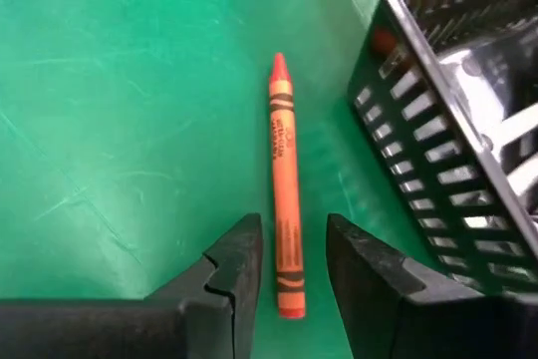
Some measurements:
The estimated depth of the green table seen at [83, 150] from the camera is 10 cm.
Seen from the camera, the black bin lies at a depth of 8 cm.
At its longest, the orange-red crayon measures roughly 9 cm.
